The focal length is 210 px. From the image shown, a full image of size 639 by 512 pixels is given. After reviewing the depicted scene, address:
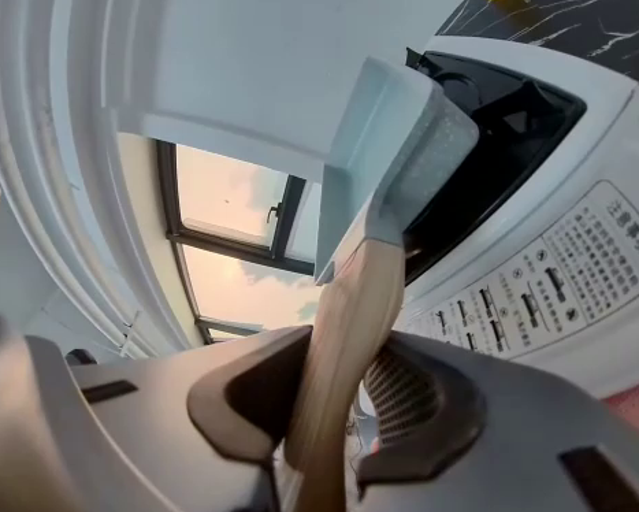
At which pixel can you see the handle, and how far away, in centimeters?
[355, 308], 7.6 centimeters

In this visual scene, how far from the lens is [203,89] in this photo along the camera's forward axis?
61.7cm

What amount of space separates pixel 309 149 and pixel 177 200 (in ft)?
3.66

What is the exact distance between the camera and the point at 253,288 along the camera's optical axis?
213.7cm

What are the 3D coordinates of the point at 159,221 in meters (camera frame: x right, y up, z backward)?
(-1.206, 0.227, -1.359)

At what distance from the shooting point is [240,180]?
1.25 m

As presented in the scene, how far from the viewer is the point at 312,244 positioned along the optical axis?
1.65 meters

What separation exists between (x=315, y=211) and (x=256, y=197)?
1.358ft

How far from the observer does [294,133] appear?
750 mm

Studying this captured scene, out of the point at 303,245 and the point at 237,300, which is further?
the point at 237,300

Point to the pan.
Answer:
(382, 151)

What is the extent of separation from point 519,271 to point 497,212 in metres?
0.03

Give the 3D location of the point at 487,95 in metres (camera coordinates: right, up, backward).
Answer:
(0.103, 0.098, -0.080)

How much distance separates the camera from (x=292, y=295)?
7.259 ft

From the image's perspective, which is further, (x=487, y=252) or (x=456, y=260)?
(x=456, y=260)

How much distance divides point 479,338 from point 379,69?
22.4 centimetres

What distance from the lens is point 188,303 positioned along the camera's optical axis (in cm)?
235.3

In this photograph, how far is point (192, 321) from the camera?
8.644ft

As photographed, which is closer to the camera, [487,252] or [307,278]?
[487,252]
